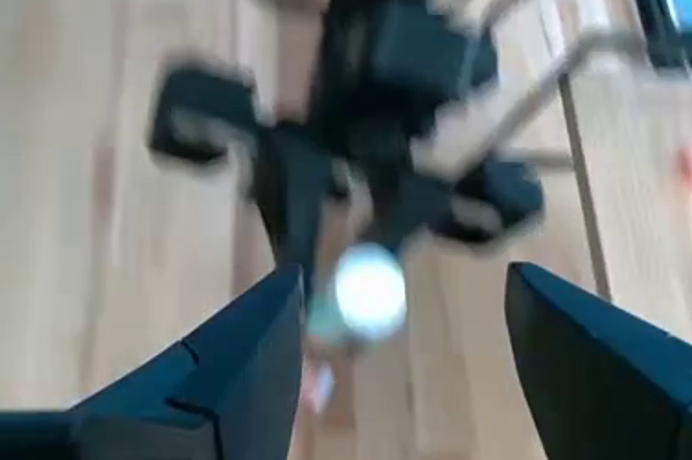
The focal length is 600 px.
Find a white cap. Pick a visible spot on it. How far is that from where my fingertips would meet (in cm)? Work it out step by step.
Where the fingertips would meet: at (416, 286), depth ≈ 10.9 cm
White cap: at (369, 275), depth ≈ 20.2 cm
Forward = object depth − fingertip depth = 20.2 − 10.9 = 9.3 cm
Right of the fingertips ≈ -0.7 cm
Down from the fingertips ≈ 1.2 cm
Straight-line distance = √(forward² + right² + down²) = √(9.3² + (-0.7)² + 1.2²) = 9.4 cm
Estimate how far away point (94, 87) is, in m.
0.463
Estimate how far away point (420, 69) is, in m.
0.226
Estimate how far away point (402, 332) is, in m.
0.444
